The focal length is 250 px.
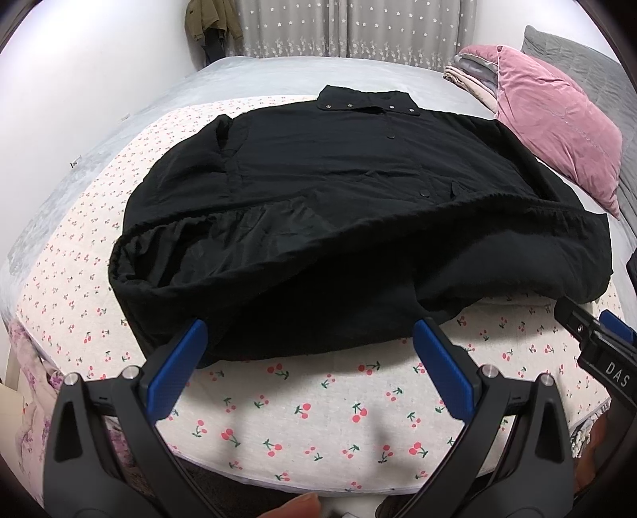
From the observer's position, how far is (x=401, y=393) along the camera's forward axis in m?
0.16

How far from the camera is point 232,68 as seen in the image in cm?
100.0

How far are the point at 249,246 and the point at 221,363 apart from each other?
0.10m

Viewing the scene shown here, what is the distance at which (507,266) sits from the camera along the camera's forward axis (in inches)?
5.89

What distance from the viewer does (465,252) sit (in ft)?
0.53

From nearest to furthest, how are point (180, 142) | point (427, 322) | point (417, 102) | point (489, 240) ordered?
point (427, 322), point (489, 240), point (180, 142), point (417, 102)

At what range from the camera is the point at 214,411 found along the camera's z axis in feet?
0.50

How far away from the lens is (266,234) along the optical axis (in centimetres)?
21.6

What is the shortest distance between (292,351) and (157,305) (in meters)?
0.10

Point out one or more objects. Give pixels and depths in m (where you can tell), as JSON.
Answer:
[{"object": "pink pillow", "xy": [557, 119]}, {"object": "large black jacket", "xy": [339, 191], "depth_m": 0.259}, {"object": "cherry-print sheet", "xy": [318, 403], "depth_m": 0.159}]

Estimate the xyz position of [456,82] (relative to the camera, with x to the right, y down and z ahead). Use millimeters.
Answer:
(722, -838, 810)

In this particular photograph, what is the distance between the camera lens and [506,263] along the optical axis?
15.0cm

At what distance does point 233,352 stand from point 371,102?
51.2 cm

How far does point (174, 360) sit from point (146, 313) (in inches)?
1.89

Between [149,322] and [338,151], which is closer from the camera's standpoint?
[149,322]

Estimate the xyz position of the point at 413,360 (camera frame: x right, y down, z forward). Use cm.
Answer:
(8.4, 8.4, 17.1)

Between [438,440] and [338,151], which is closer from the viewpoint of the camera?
[438,440]

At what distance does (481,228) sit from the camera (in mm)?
162
